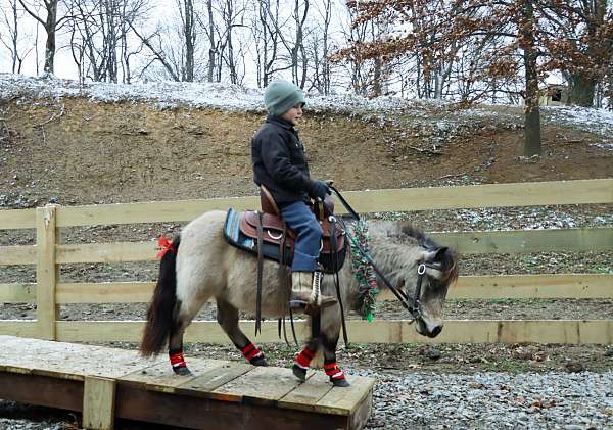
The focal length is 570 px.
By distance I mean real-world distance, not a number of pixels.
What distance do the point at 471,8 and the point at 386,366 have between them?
31.2 feet

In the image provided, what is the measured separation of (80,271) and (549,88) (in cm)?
979

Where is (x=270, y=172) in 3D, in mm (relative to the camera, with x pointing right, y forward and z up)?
(-242, 3811, 286)

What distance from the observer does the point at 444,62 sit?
12.9 m

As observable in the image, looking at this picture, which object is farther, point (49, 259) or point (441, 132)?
point (441, 132)

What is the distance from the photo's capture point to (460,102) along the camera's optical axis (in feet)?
45.4

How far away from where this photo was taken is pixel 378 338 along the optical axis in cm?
541

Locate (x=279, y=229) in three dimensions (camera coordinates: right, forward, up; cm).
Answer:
(-18, 391, -10)

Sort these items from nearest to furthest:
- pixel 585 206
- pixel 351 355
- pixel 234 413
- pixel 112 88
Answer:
pixel 234 413
pixel 351 355
pixel 585 206
pixel 112 88

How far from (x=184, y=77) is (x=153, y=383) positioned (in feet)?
116

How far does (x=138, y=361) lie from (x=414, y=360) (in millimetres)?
2716

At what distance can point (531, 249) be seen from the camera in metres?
5.17

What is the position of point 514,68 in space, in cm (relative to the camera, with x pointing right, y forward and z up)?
(429, 1180, 301)

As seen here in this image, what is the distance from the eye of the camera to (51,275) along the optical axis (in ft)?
20.3

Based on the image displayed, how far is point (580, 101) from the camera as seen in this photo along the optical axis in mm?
19031

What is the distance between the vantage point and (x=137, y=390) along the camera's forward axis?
153 inches

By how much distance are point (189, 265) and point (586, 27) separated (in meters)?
11.2

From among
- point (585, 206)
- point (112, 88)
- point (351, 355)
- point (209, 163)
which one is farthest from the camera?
point (112, 88)

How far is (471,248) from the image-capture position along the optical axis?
5301 mm

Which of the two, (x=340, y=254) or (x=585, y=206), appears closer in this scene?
(x=340, y=254)

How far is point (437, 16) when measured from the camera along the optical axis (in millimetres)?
12883

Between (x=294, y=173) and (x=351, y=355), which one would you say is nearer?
(x=294, y=173)

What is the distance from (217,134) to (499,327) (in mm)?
11702
